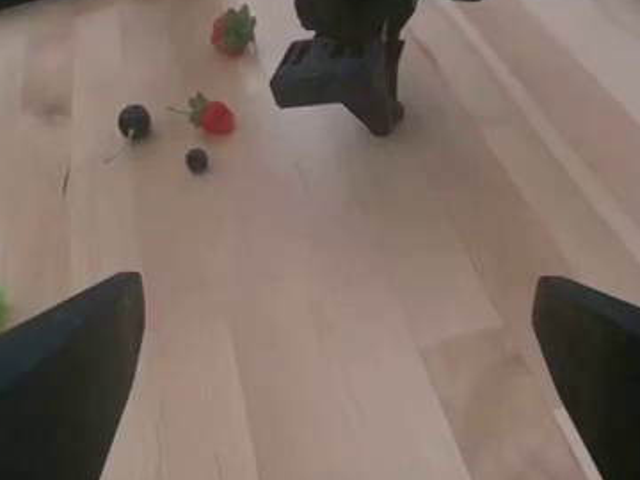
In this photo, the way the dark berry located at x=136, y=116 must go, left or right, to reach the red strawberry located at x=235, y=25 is right.
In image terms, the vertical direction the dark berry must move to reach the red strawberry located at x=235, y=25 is up.
